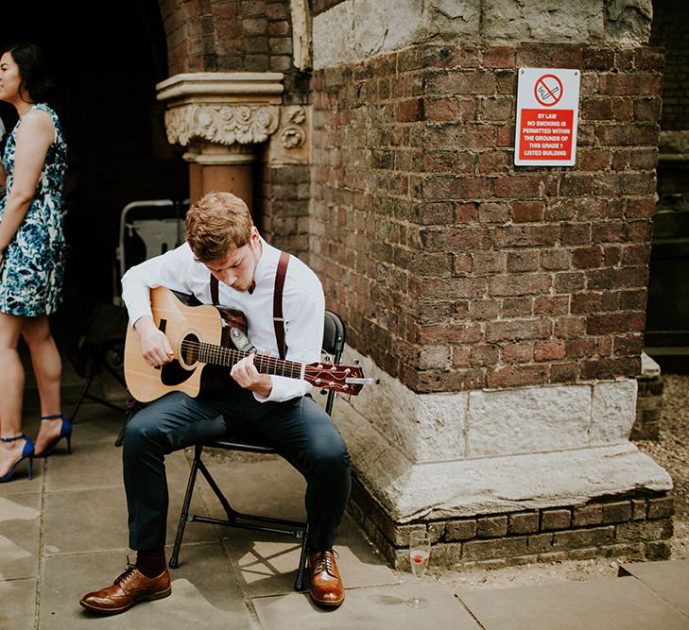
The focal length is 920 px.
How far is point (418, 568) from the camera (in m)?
3.359
